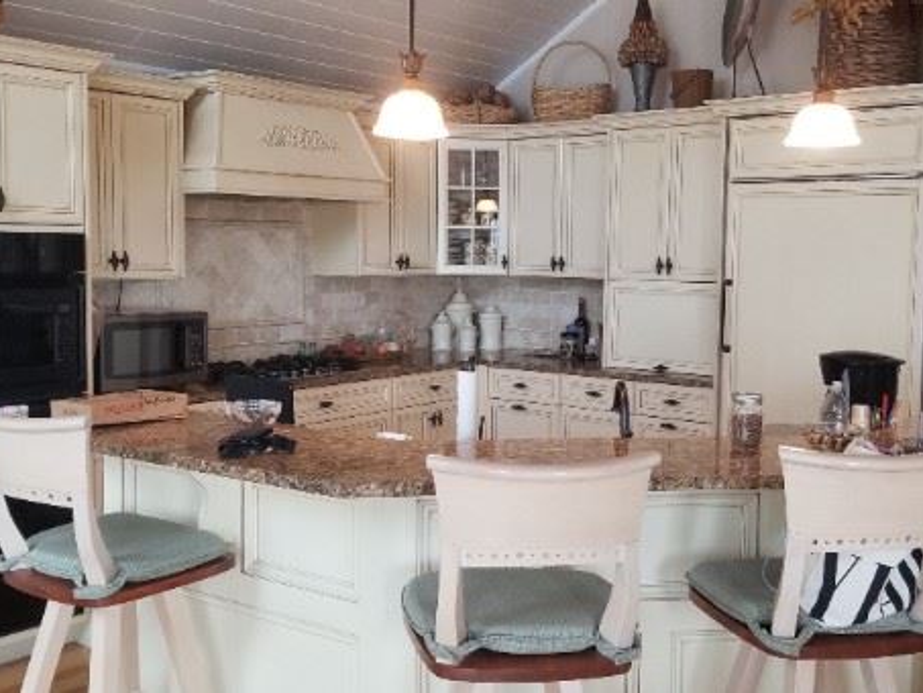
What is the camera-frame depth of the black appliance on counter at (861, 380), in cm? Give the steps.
Edge pixels: (819, 365), (899, 380)
Physical size across the line of sight ≈ 23.7 cm
Size in pixels = sqrt((899 - 819)^2 + (380 - 365)^2) = 81 px
Focal length ≈ 1110 px
Distance from the camera = focal length * physical size / size in pixels = 1110 * 23.7 / 81 = 324.8 cm
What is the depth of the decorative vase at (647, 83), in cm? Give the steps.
Edge pixels: (647, 62), (636, 110)
Physical size across the line of sight ≈ 24.3 cm
Size in pixels = sqrt((647 - 636)^2 + (110 - 62)^2) = 49 px
Distance from the camera = focal length * physical size / size in pixels = 1110 * 24.3 / 49 = 550.5 cm
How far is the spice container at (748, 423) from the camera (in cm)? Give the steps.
Edge pixels: (746, 392), (746, 454)
Physical size across the line of sight ≈ 15.9 cm
Size in pixels = 454 - 392 = 62 px
Distance from the camera = focal length * physical size / size in pixels = 1110 * 15.9 / 62 = 284.7 cm
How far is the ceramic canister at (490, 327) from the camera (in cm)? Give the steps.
Edge pixels: (489, 305), (489, 355)
Physical size across the line of sight ≈ 28.6 cm
Size in pixels = 355 - 305 = 50 px
Distance from the camera = focal length * physical size / size in pixels = 1110 * 28.6 / 50 = 634.9 cm
